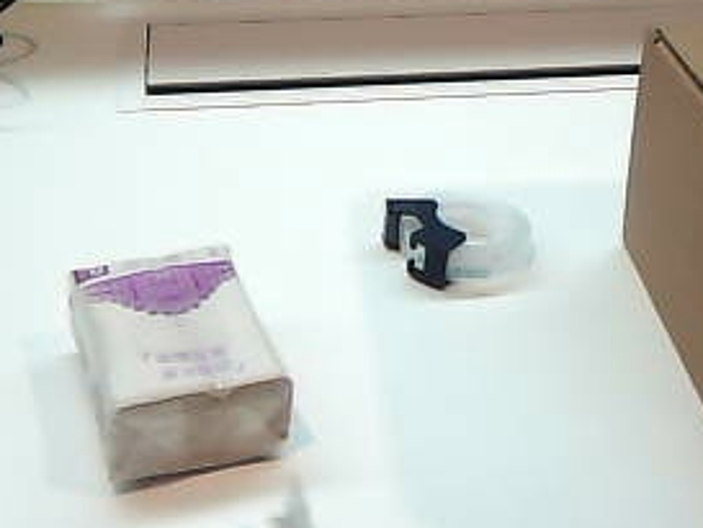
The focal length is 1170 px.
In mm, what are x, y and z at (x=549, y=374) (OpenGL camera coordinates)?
(65, -36, -386)

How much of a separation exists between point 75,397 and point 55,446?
0.072 ft

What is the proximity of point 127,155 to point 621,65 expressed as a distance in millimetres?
259

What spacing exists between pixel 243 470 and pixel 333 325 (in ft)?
0.24

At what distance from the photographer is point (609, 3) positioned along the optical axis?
666 millimetres

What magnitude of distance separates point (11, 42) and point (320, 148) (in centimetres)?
19.7

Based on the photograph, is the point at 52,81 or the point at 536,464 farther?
the point at 52,81

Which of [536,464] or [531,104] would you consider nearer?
[536,464]

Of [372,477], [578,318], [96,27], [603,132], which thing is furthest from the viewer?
[96,27]

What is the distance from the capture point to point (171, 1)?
658 mm

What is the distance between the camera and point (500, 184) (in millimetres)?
489

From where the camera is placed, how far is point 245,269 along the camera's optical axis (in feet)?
1.42

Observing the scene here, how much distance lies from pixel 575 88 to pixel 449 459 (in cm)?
27.3

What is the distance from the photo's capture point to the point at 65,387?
0.38m

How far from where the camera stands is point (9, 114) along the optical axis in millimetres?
534

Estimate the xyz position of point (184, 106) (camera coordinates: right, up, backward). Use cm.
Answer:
(-7.9, 7.4, -54.5)

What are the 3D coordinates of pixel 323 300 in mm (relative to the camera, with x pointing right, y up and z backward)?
(-10, -13, -419)

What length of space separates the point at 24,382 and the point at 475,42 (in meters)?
0.33

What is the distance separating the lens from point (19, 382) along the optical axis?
0.38m

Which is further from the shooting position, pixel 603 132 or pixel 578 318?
pixel 603 132

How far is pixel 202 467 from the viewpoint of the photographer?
1.132ft

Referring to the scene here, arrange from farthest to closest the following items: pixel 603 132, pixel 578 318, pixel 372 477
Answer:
pixel 603 132 > pixel 578 318 > pixel 372 477

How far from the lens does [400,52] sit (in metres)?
0.60
